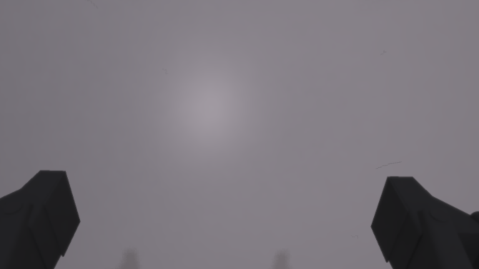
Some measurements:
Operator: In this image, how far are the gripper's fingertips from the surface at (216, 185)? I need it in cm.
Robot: approx. 12.7 centimetres
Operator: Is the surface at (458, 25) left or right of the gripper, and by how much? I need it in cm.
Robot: right by 11.6 centimetres
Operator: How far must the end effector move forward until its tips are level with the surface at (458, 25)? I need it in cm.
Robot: approx. 9.1 centimetres
